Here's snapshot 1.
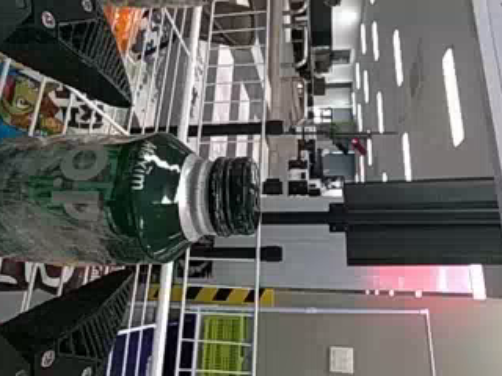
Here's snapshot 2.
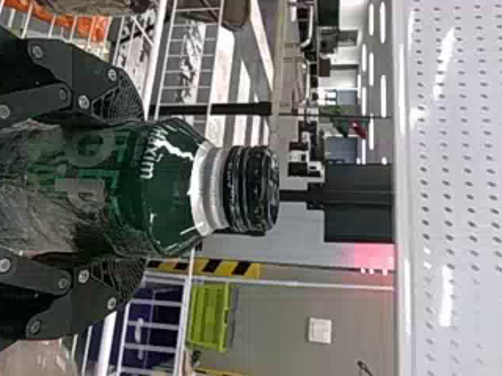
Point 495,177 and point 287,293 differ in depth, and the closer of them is point 495,177.
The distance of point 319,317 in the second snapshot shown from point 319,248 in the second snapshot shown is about 0.39 metres.
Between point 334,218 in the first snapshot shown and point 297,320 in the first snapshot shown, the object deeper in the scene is point 297,320 in the first snapshot shown.
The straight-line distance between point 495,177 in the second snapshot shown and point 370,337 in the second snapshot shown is 1.71 metres.
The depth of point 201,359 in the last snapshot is 2.00 metres.
